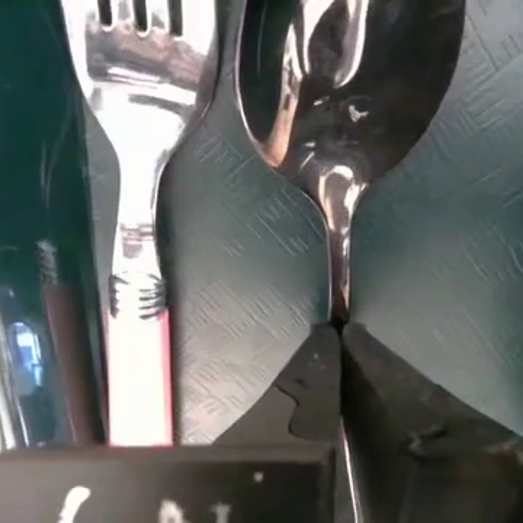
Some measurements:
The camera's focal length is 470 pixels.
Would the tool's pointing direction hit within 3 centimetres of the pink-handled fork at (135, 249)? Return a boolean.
false
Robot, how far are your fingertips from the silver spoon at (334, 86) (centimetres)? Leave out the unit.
5.7
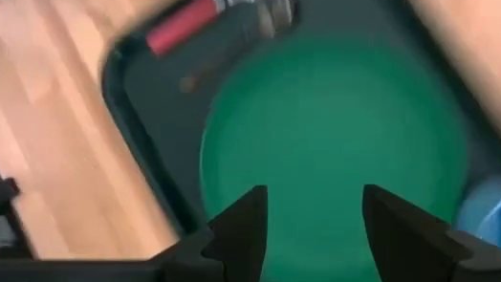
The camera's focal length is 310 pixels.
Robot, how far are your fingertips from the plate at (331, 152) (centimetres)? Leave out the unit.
22.6
